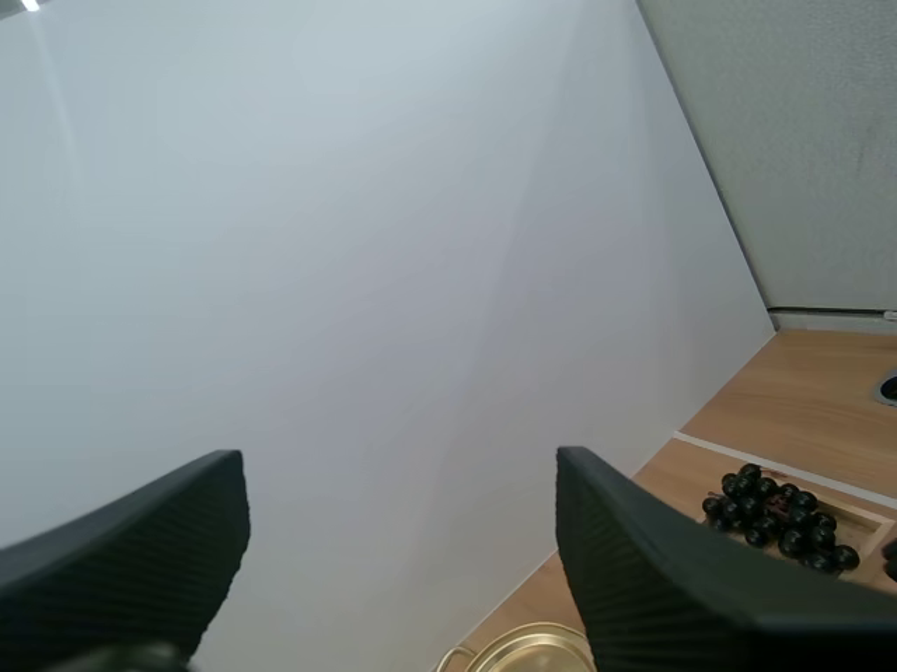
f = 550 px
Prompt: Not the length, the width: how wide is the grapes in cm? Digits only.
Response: 6.5

